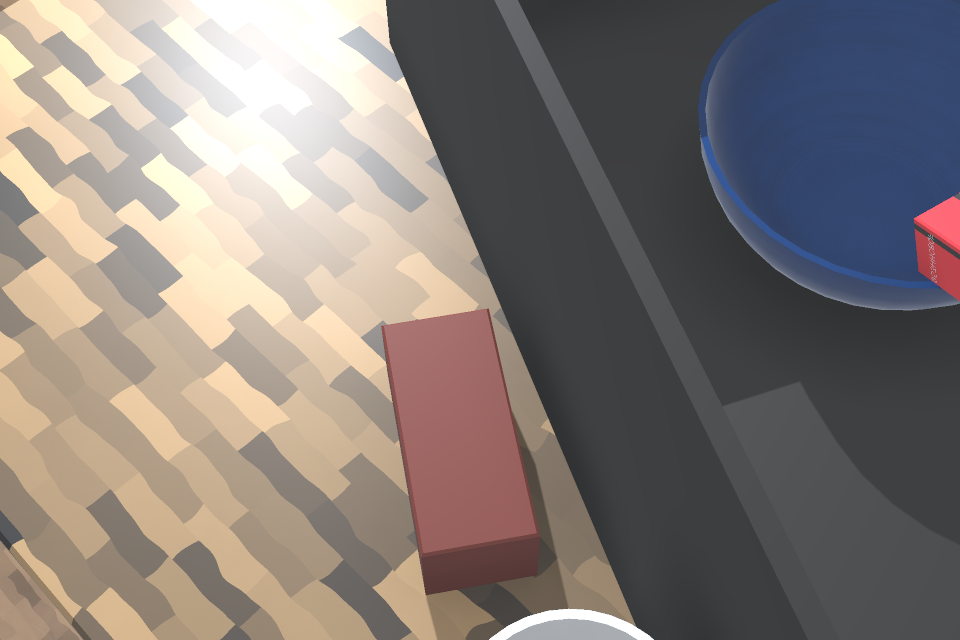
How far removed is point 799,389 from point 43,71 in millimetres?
384

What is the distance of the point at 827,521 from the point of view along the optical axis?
51.3 centimetres

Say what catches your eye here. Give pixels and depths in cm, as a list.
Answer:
- bowl (838, 140): 60.6 cm

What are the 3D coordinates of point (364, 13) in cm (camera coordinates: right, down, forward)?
(-5.7, -15.2, 66.3)

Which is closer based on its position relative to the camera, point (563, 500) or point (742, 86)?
point (563, 500)

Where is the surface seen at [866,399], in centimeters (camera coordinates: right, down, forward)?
(15.7, 3.2, 54.1)

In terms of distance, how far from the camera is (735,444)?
0.345 meters

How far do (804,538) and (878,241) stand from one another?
5.67 inches

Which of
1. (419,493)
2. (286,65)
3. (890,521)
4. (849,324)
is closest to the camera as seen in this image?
(419,493)

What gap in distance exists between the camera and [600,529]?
50.6cm

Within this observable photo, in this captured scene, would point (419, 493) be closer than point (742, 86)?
Yes

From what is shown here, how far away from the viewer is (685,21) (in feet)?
2.144

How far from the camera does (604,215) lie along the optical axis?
38.5 centimetres

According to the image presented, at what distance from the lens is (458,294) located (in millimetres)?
574

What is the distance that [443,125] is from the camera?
57.8cm

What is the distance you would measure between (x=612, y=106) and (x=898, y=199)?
0.446 ft

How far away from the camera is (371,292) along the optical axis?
0.575m

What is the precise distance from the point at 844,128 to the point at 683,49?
88mm
